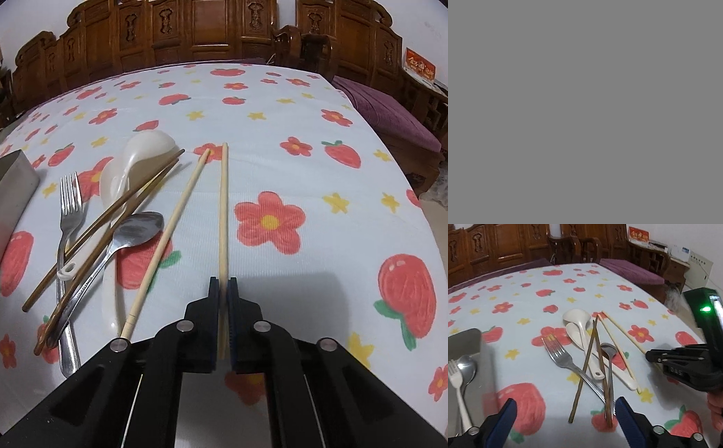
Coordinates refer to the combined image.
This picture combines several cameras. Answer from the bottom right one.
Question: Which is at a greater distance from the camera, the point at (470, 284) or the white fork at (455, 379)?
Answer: The point at (470, 284) is deeper.

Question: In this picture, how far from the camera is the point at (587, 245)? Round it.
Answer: 0.83 m.

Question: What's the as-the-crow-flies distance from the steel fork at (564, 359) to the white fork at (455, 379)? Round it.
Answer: Looks like 0.18 m.

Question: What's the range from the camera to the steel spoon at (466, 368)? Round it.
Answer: That's 0.18 m.

